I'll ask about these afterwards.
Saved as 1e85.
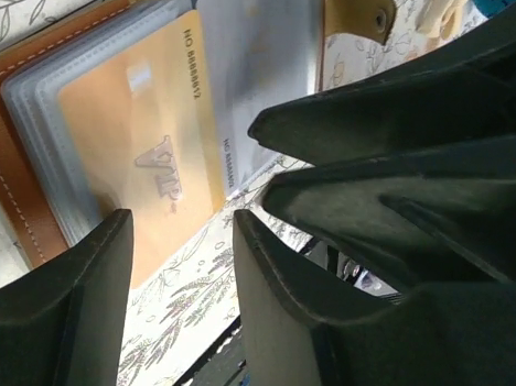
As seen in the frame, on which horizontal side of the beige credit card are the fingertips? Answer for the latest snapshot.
right

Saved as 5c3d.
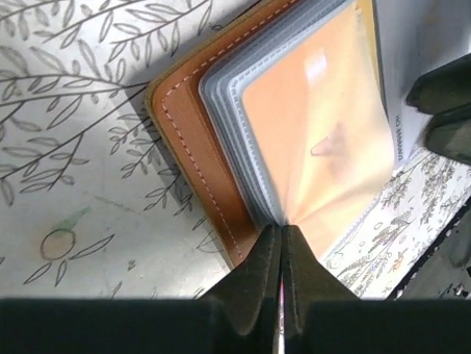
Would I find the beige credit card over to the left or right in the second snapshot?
right

